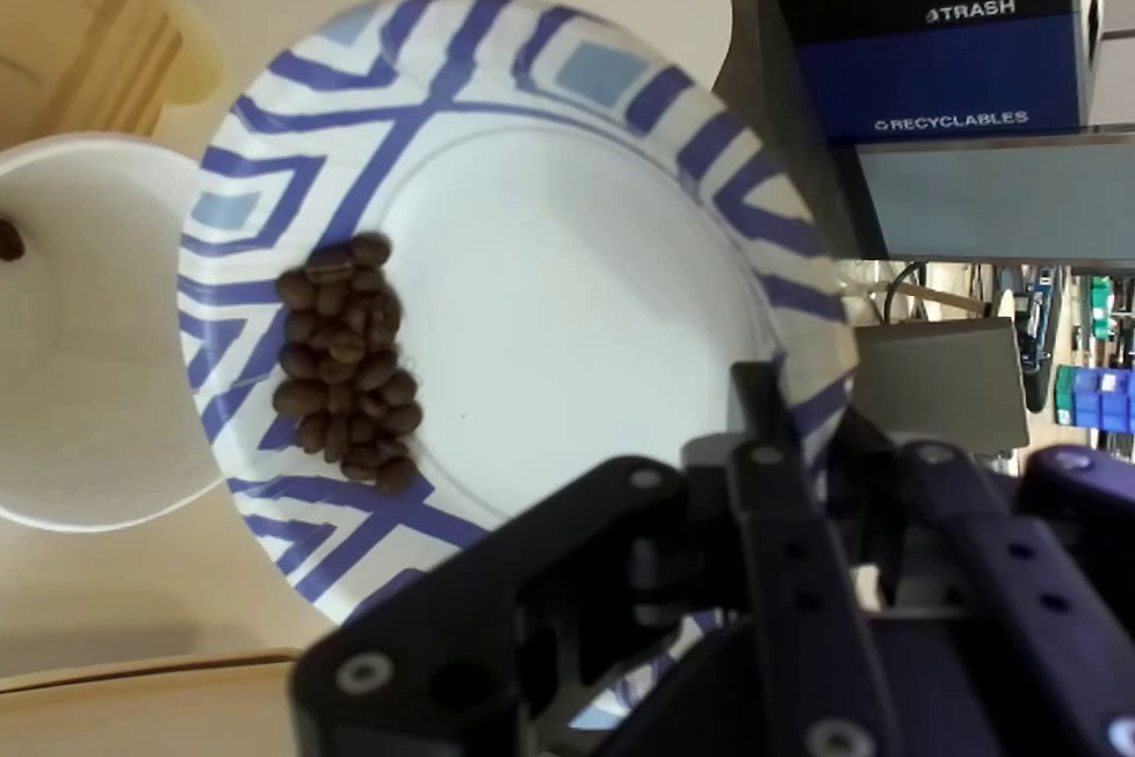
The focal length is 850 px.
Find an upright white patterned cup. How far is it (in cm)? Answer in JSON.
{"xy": [45, 386], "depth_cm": 26.5}
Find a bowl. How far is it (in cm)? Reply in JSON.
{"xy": [578, 304], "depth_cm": 19.8}
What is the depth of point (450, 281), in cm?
20.7
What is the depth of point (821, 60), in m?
2.628
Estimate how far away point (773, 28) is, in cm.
246.6
